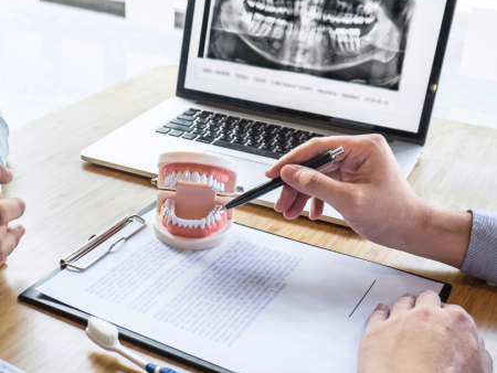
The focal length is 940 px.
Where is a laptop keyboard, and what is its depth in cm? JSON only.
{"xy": [235, 132], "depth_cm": 100.8}
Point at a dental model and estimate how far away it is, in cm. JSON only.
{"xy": [193, 200], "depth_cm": 81.3}
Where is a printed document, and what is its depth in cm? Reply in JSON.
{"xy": [246, 307], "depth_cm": 73.1}
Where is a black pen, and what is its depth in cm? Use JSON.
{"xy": [279, 182], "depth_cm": 80.7}
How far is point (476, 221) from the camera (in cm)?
79.8
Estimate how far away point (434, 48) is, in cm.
95.3
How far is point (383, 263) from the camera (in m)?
0.804
